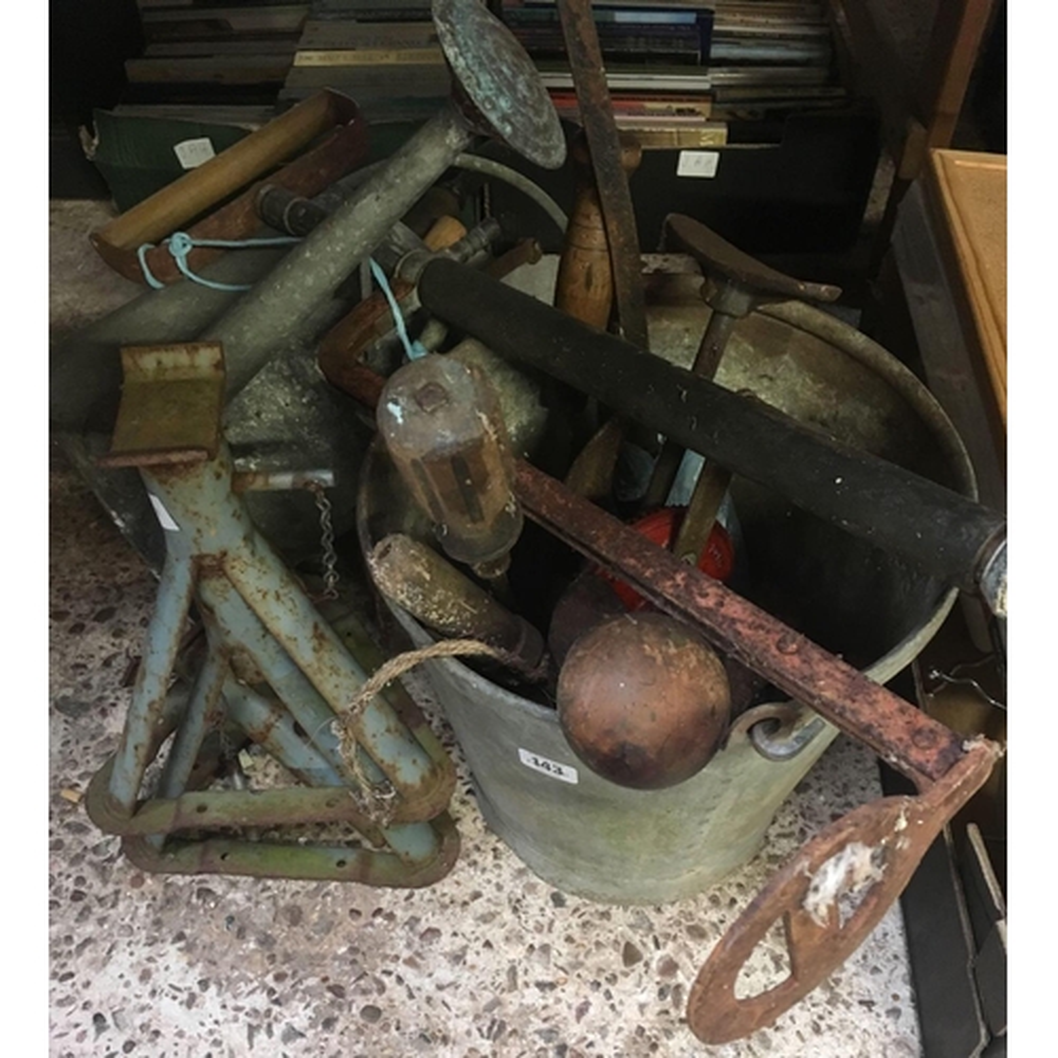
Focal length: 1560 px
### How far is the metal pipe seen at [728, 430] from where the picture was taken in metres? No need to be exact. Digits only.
0.84

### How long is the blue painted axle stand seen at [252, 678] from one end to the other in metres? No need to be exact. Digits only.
0.36

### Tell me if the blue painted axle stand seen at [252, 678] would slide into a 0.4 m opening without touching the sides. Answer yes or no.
yes

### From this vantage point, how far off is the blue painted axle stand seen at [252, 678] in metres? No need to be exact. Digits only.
1.03

